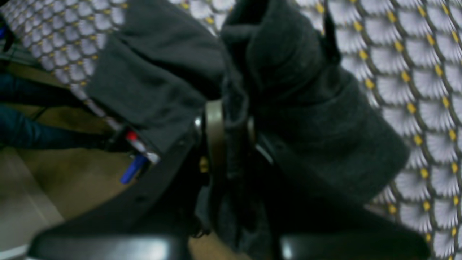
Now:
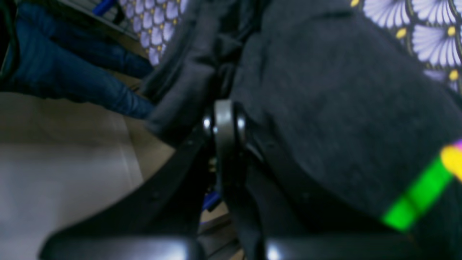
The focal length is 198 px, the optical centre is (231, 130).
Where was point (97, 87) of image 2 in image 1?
out of view
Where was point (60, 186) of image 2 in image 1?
out of view
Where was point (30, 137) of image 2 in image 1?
out of view
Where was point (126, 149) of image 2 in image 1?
[35, 195]
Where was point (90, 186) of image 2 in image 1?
out of view
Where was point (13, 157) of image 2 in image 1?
out of view
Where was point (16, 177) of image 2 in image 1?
out of view
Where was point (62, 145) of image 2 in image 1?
out of view
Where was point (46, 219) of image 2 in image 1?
out of view
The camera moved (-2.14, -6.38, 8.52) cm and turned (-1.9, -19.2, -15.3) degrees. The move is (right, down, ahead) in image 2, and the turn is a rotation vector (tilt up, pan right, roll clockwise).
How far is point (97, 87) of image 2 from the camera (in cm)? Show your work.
Same point in image 1: out of view, so can't triangulate
Depth ≈ 72.7 cm
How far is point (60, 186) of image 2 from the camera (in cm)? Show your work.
Same point in image 1: out of view, so can't triangulate
Depth ≈ 111.7 cm
